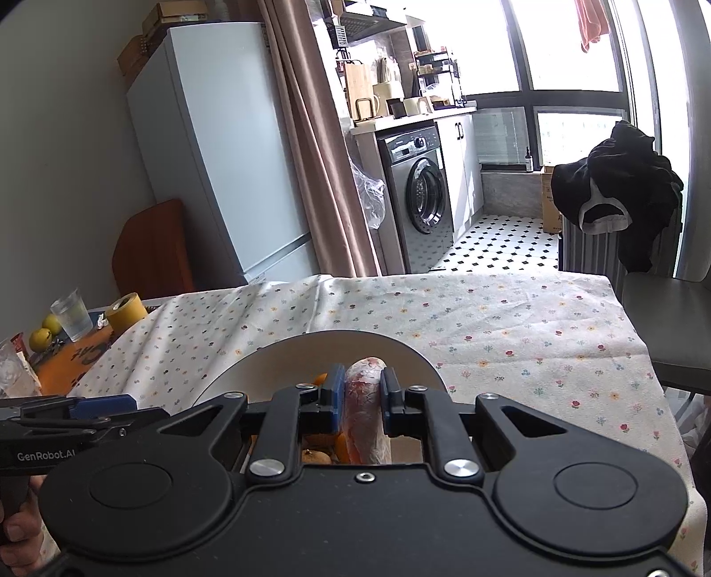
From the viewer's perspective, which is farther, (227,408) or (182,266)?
(182,266)

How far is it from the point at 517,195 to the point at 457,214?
0.627 m

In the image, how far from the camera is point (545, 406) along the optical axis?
212 mm

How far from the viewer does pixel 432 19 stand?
76.37 inches

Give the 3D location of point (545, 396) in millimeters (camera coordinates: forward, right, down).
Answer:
(219, 139, 80)

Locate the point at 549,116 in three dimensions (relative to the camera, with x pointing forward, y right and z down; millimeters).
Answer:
(1992, 1406, -1344)

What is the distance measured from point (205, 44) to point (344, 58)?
2.672 feet

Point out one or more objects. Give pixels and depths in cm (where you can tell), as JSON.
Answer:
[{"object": "peeled orange segment", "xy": [365, 404], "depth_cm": 11.6}, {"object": "glass", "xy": [73, 315]}]

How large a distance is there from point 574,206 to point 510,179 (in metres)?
1.666

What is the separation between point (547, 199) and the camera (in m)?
1.960

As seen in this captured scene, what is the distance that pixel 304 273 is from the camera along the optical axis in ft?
4.051

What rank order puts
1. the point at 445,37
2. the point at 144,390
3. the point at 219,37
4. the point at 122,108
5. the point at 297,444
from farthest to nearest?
the point at 445,37 → the point at 122,108 → the point at 219,37 → the point at 144,390 → the point at 297,444

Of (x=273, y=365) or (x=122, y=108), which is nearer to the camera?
(x=273, y=365)

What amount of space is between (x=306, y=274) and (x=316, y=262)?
0.074m

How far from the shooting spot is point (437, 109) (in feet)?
6.479

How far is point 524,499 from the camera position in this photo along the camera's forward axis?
0.044 metres

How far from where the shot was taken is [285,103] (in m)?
1.013

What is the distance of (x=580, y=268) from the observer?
977mm
